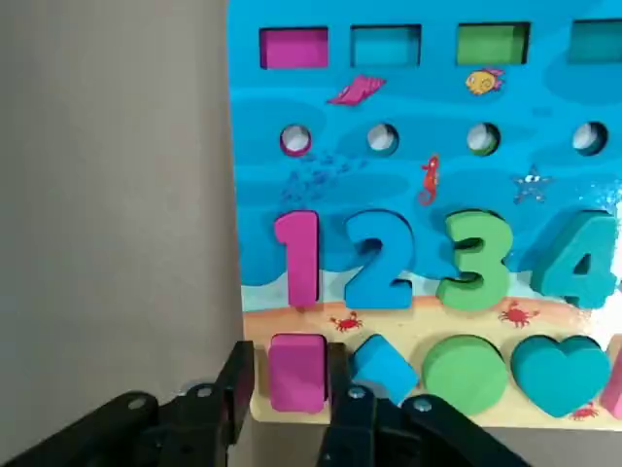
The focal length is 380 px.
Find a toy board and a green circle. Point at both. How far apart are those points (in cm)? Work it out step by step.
Toy board: pixel (429, 155), depth ≈ 14.1 cm
Green circle: pixel (465, 372), depth ≈ 15.5 cm
Difference across the image ≈ 8.9 cm
Depth difference = 15.5 - 14.1 = 1.4 cm
Distance = sqrt(difference across the image^2 + depth difference^2) = sqrt(8.9^2 + 1.4^2) = 9.0 cm
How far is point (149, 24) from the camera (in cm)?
14.2
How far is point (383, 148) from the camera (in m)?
0.143
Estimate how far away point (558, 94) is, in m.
0.134
